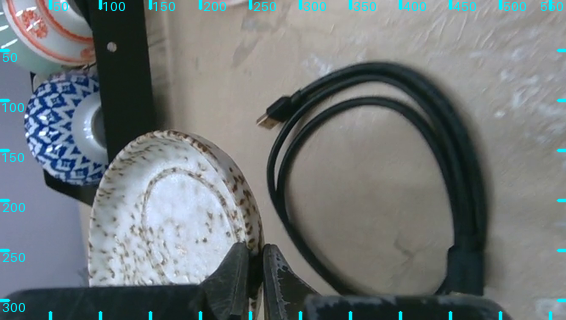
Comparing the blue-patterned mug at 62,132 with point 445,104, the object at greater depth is the blue-patterned mug at 62,132.
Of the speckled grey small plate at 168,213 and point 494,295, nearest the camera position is point 494,295.
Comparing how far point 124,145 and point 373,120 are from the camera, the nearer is point 373,120.
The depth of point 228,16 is 28.1cm.
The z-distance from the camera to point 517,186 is 15.9cm.
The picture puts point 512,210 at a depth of 16.2cm.
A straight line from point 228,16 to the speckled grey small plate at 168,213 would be 17.3cm long.
